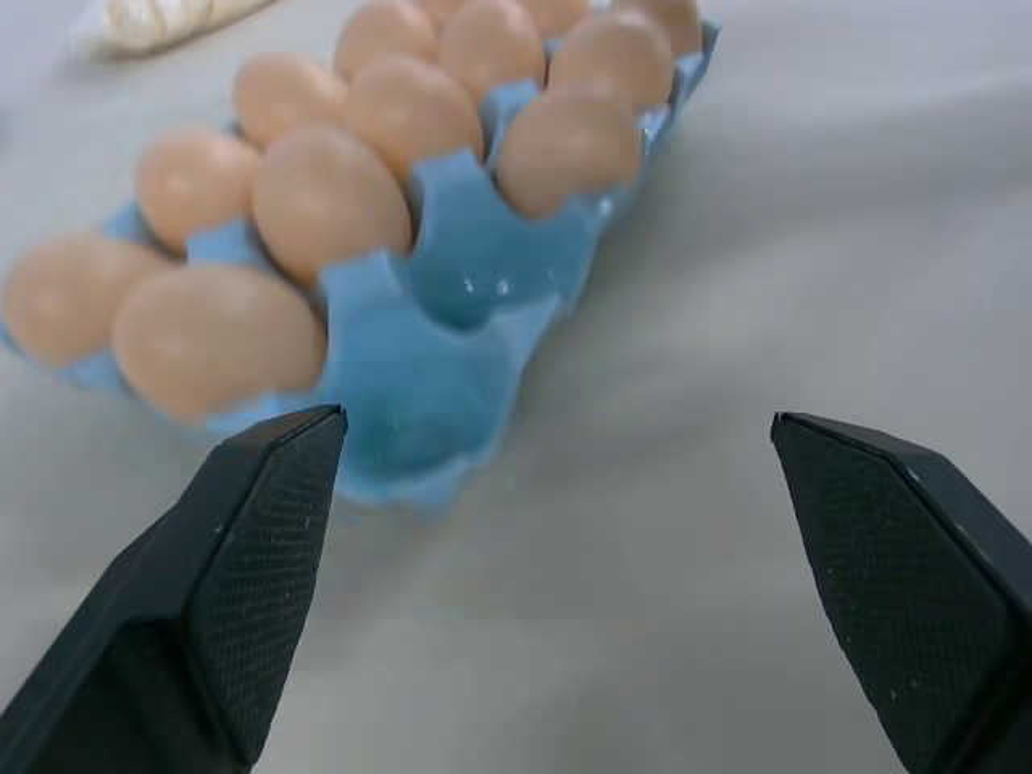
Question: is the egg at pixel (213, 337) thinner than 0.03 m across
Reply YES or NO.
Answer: NO

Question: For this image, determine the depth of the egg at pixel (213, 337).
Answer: Roughly 0.131 m.

